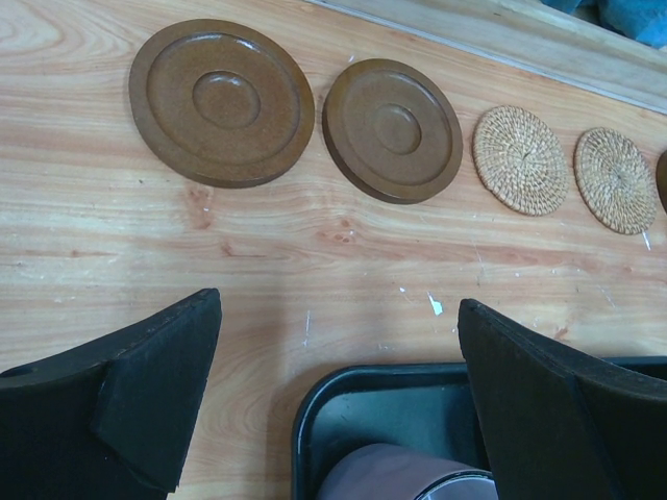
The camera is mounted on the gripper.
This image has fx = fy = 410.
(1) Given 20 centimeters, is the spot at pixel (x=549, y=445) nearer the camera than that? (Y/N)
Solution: Y
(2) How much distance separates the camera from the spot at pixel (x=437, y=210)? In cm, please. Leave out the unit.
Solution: 29.7
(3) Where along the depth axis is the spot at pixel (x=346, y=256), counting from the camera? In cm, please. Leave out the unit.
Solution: 26.2
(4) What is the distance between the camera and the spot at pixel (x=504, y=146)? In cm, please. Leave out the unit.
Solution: 33.1
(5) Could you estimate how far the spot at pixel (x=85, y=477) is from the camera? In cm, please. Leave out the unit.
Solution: 7.5
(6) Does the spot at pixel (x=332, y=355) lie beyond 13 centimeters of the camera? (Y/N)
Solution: Y
